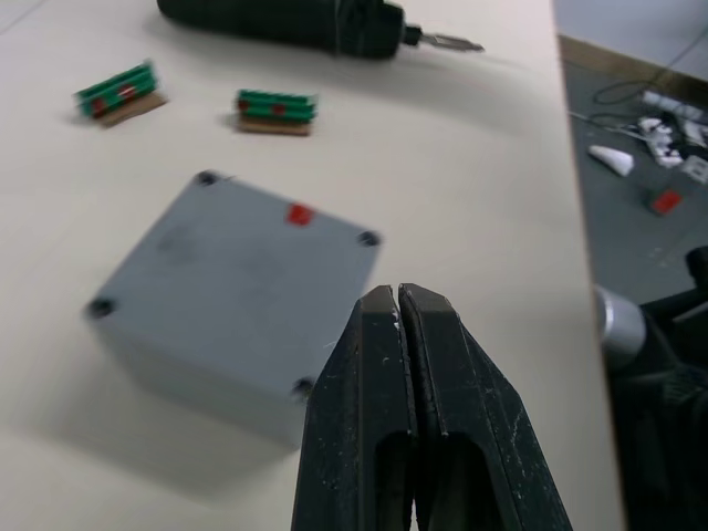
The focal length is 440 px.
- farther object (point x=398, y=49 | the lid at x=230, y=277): Point x=398, y=49
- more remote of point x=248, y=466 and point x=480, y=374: Point x=248, y=466
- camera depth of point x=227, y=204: 0.15 meters
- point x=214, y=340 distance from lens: 0.12 meters
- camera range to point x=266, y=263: 0.14 meters
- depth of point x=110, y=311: 0.12 meters
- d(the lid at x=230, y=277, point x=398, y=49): 0.24 meters
